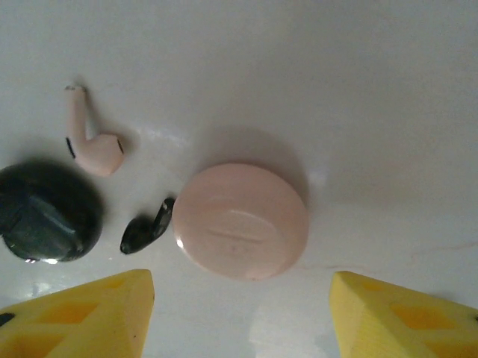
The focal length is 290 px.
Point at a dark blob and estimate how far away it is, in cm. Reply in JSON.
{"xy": [50, 206], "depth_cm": 11.4}
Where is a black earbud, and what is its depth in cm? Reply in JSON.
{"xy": [142, 231], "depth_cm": 12.6}
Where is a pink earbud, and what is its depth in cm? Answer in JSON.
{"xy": [98, 154], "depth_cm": 10.4}
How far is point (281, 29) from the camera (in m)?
0.08
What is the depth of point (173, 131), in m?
0.10
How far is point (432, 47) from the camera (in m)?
0.07
